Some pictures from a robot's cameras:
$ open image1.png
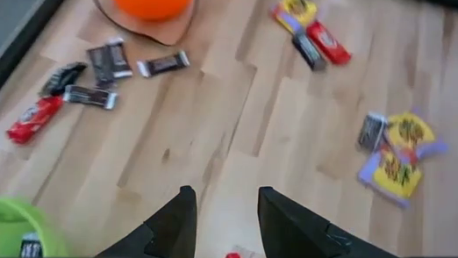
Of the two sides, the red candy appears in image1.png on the left.
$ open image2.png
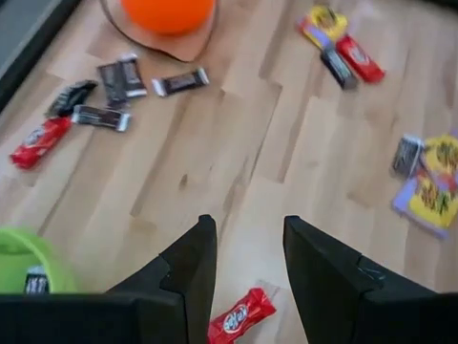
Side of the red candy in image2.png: left.
